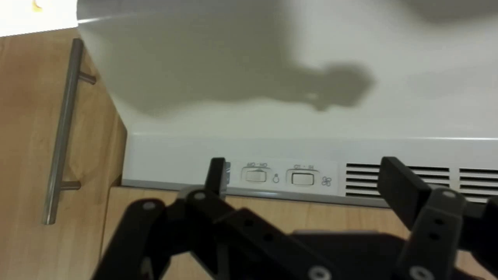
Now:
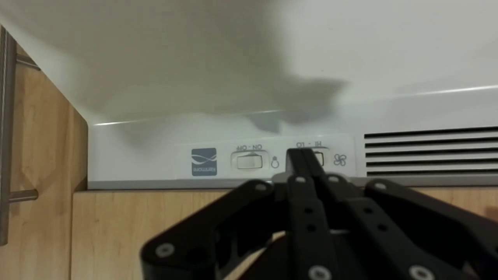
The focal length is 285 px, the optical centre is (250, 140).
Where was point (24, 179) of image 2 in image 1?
[70, 172]
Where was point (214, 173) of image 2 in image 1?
[227, 182]
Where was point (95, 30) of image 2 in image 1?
[158, 71]
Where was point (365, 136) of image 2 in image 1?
[347, 165]
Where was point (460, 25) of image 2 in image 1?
[413, 96]
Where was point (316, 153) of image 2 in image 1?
[308, 174]
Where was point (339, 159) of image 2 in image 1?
[326, 181]
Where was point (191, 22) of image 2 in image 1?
[228, 74]
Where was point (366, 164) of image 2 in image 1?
[346, 186]
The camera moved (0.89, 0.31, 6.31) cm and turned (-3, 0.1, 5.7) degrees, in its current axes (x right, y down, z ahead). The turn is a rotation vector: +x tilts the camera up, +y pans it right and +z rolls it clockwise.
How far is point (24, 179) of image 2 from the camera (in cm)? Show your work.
Same point in image 1: (70, 172)
Lens distortion: small
Corrected for the turn = (70, 172) rotated by (3, -0.1, -5.7) degrees = (74, 175)
Disparity in x = 74 - 24 = 50 px
Pixels from centre = 74 - 250 = -176 px
Depth = (focal length * move right - pixels from centre * move ahead) / disparity = (285 * 0.89 - (-176) * 6.31) / 50 = (253.65 - (-1110.56)) / 50 = 1364.21 / 50 = 27.3 cm
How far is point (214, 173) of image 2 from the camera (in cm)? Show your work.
Same point in image 1: (227, 182)
Lens distortion: small
Corrected for the turn = (227, 182) rotated by (3, -0.1, -5.7) degrees = (230, 169)
Disparity in x = 230 - 214 = 16 px
Pixels from centre = 230 - 250 = -20 px
Depth = (focal length * move right - pixels from centre * move ahead) / disparity = (285 * 0.89 - (-20) * 6.31) / 16 = (253.65 - (-126.2)) / 16 = 379.85 / 16 = 23.7 cm
